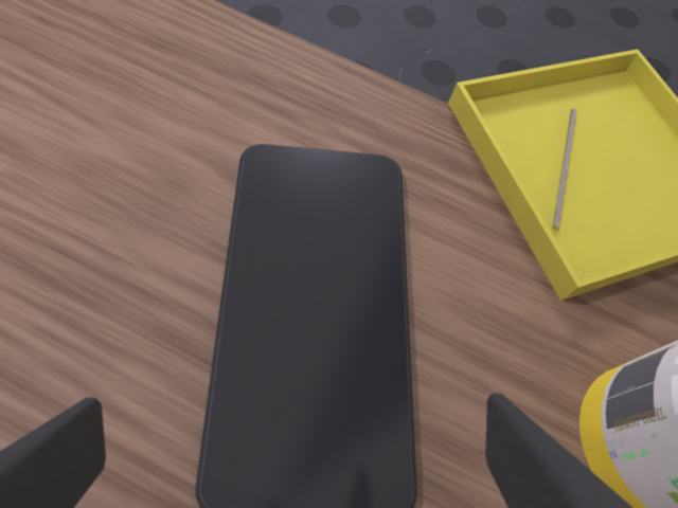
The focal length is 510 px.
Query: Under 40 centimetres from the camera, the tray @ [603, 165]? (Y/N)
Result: Y
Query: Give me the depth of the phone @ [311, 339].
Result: 19.2 centimetres
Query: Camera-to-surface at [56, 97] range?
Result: 23.9 centimetres
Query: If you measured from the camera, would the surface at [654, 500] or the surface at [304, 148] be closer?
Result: the surface at [654, 500]
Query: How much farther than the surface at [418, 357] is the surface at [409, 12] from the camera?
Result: 9.6 centimetres
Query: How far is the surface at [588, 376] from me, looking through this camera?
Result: 20.7 centimetres
